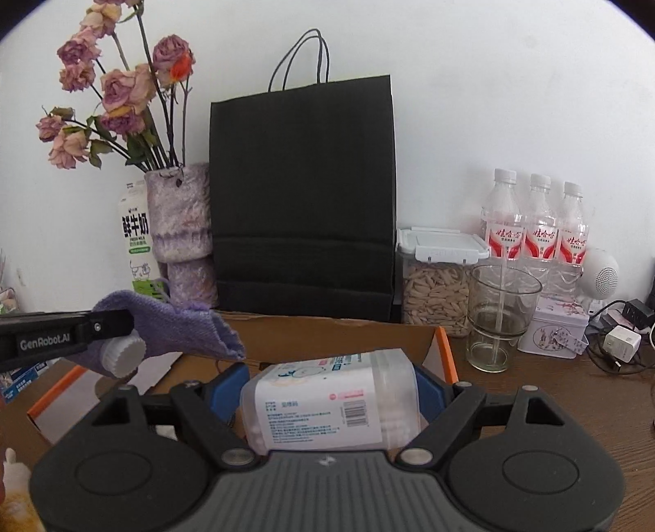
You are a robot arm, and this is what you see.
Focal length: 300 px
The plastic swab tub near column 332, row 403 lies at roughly 10.5 cm from the camera.
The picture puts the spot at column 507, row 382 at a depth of 29.3 cm.
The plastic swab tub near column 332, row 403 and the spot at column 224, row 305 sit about 37.8 cm from each other.
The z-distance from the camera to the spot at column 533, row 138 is 33.8 cm.
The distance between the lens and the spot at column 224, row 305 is 44.7 cm.
